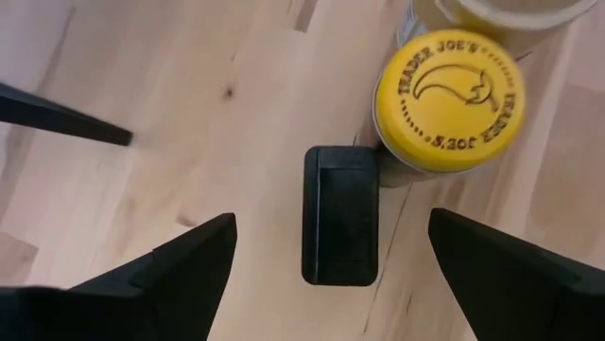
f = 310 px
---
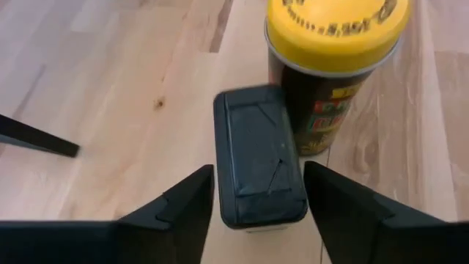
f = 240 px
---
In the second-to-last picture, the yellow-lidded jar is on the right.
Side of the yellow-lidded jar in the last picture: right.
